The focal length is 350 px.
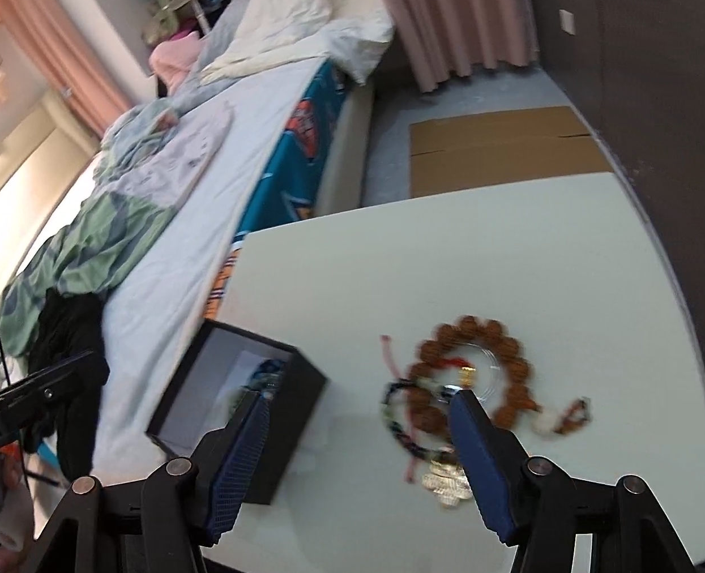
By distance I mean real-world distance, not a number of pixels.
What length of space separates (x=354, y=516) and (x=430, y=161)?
1.126 m

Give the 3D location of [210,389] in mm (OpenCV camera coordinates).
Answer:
(-129, 92, 290)

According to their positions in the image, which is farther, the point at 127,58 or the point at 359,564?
the point at 127,58

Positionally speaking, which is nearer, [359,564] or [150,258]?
[359,564]

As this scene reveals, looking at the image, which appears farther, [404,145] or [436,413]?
[404,145]

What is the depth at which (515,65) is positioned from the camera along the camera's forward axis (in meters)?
1.278

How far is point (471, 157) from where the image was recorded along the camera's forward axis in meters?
1.070

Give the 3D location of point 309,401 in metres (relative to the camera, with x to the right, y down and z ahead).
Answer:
(-0.033, 0.086, 0.252)

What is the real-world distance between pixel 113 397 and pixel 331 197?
57.7 cm

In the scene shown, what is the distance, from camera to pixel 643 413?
6.41 inches

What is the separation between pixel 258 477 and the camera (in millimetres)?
209

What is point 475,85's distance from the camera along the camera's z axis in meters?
1.359

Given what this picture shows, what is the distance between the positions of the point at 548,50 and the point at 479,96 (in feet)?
1.431

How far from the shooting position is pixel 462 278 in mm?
284

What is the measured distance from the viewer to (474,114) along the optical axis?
121.7 cm

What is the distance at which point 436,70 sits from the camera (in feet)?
4.233

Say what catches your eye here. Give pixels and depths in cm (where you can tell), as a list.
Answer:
- dark braided bracelet [397,418]
- brown bead bracelet [518,366]
- black box [294,418]: 23.8 cm
- gold pendant [444,485]: 19.4 cm
- pink cord [393,364]

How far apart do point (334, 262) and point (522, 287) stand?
0.180 m
